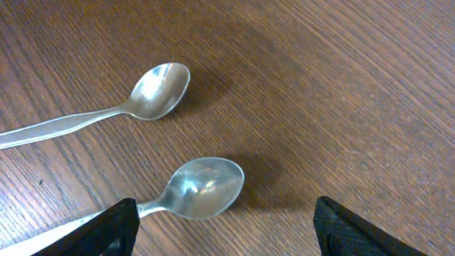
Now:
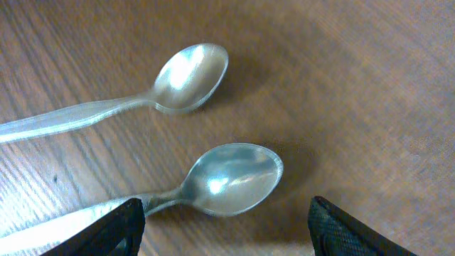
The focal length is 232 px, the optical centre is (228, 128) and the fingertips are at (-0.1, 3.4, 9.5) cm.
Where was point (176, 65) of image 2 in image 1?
[147, 81]
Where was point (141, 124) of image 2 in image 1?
[118, 131]
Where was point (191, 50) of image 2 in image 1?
[160, 69]
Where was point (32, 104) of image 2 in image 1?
[20, 117]
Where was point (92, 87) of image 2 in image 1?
[75, 101]
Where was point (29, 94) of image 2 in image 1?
[17, 108]
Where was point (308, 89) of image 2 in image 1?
[264, 97]
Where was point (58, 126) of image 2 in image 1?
[44, 136]
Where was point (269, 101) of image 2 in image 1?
[230, 108]
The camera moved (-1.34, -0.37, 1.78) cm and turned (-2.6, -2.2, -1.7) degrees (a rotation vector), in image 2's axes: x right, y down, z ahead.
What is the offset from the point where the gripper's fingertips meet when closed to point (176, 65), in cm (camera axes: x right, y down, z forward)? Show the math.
In image 1: (147, 81)
Lens distortion: small
With the camera's turn undone = (147, 81) rotated by (2.6, 2.2, 1.7) degrees = (158, 68)
Disparity in x = 158 − 176 = -18 px
Pixels from centre = 158 − 228 = -70 px
Depth = (focal length × move right − pixels from centre × move ahead) / disparity = (232 × (-1.34) − (-70) × 1.78) / (-18) = (-310.88 − (-124.6)) / (-18) = -186.28 / (-18) = 10.3 cm
Right of the camera = (x − centre x) × depth / focal length = (176 − 228) × 10.3 / 232 = -2.3 cm
Down from the camera = (y − centre y) × depth / focal length = (65 − 128) × 10.3 / 232 = -2.8 cm
From the fingertips = (right, down, depth) − fingertips = (-2.3, -2.8, 10.3) − (-0.1, 3.4, 9.5) = (-2.2, -6.2, 0.8) cm
Between the fingers? no
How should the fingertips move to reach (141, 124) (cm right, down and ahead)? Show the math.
In image 1: (118, 131)
Lens distortion: small
With the camera's turn undone = (118, 131) rotated by (2.6, 2.2, 1.7) degrees = (129, 117)
Disparity in x = 129 − 141 = -12 px
Pixels from centre = 129 − 228 = -99 px
Depth = (focal length × move right − pixels from centre × move ahead) / disparity = (232 × (-1.34) − (-99) × 1.78) / (-12) = (-310.88 − (-176.22)) / (-12) = -134.66 / (-12) = 11.2 cm
Right of the camera = (x − centre x) × depth / focal length = (141 − 228) × 11.2 / 232 = -4.2 cm
Down from the camera = (y − centre y) × depth / focal length = (124 − 128) × 11.2 / 232 = -0.2 cm
From the fingertips = (right, down, depth) − fingertips = (-4.2, -0.2, 11.2) − (-0.1, 3.4, 9.5) = (-4.1, -3.6, 1.7) cm
Between the fingers? no
